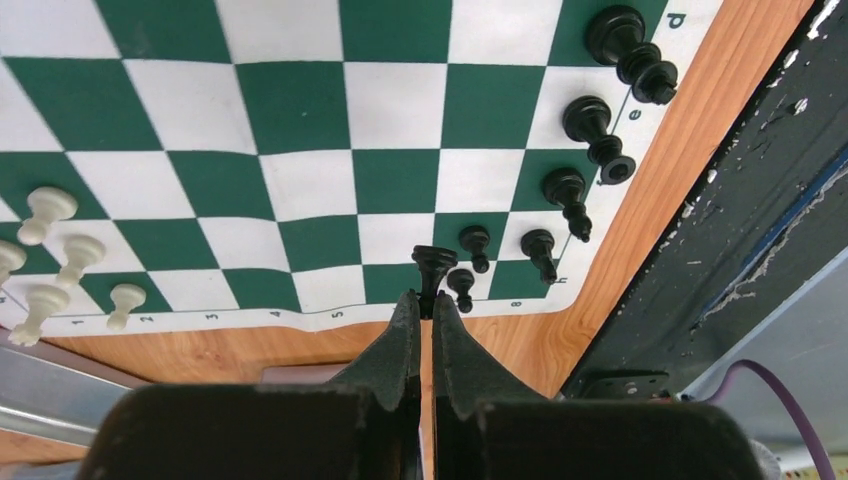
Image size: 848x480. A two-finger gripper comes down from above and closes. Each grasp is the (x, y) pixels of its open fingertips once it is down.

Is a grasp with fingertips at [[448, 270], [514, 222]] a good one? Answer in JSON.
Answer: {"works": true}

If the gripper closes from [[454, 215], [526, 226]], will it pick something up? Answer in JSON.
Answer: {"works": false, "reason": "misses"}

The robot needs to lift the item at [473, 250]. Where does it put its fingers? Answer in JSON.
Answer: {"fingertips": [[450, 273], [498, 214]]}

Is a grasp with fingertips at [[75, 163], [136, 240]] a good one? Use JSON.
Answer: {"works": false, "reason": "misses"}

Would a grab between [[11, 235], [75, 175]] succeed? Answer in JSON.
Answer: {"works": true}

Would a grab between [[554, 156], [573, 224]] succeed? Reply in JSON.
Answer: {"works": true}

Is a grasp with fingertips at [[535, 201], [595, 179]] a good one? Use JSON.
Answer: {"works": true}

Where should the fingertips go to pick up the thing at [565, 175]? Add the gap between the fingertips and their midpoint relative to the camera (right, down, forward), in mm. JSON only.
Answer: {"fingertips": [[516, 220], [619, 160]], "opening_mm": 52, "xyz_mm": [60, -24, 196]}

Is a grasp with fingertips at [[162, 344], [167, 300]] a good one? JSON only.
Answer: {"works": false, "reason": "misses"}

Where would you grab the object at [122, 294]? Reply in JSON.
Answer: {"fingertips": [[62, 287], [185, 305]]}

